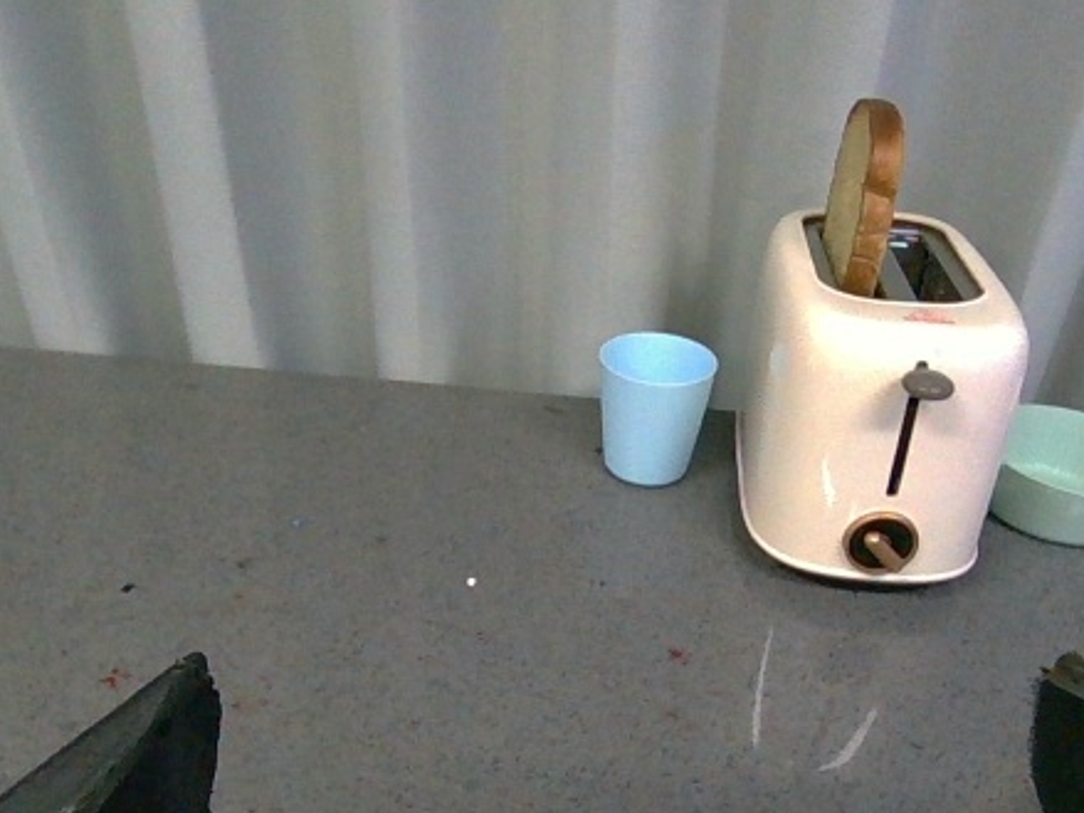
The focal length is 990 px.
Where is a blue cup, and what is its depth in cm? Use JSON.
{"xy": [655, 406], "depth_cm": 61.8}
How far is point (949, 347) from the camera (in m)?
0.482
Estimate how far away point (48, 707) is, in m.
0.468
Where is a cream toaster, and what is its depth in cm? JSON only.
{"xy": [885, 408], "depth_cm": 49.7}
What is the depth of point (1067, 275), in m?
0.676
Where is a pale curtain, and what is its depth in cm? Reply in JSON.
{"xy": [361, 100], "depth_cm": 66.6}
